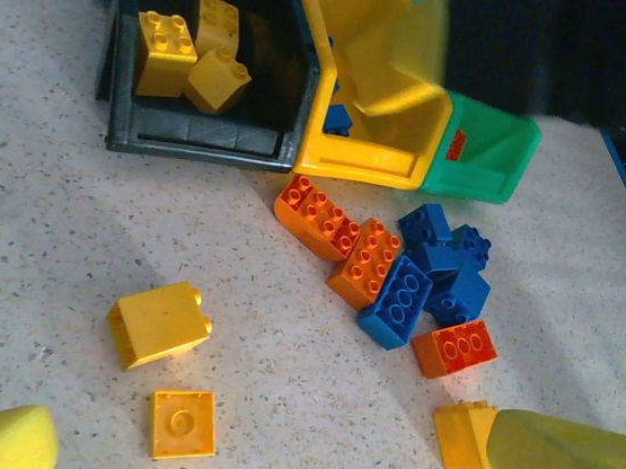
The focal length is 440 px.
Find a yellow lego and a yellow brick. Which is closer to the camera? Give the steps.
Yellow lego: at (156, 324), depth ≈ 21.2 cm
Yellow brick: at (168, 56), depth ≈ 26.7 cm
Depths: 21.2 < 26.7
Answer: yellow lego
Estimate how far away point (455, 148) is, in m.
0.42
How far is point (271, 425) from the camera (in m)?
0.25
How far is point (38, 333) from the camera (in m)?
0.21
